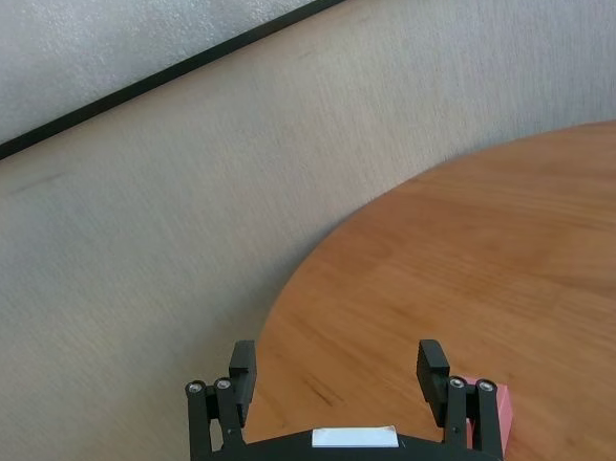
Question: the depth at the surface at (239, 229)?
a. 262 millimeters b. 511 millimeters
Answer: b

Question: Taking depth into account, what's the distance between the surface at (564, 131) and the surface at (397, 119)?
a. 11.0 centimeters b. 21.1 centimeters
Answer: b

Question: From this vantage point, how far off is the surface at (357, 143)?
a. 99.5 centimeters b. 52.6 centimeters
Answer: b

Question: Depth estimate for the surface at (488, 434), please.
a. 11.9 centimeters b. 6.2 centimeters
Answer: a

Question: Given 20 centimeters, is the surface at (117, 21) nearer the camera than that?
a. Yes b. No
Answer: b

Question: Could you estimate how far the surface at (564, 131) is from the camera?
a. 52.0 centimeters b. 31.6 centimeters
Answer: a

